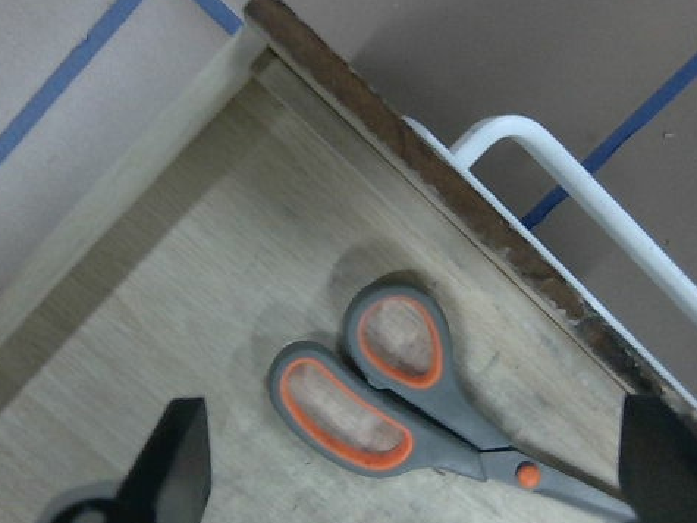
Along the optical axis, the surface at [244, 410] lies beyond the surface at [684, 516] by 7 in.
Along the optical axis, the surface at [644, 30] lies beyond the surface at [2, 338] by 4 in.
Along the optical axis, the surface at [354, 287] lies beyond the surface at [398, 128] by 3 in.
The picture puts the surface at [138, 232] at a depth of 10 in.
